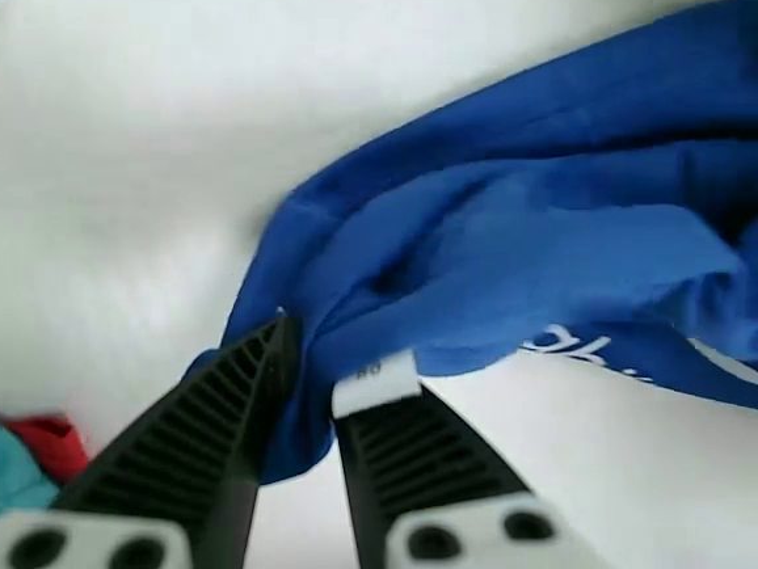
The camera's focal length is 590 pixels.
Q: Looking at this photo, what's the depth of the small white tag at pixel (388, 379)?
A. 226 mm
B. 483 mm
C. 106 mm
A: C
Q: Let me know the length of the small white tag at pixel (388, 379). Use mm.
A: 16 mm
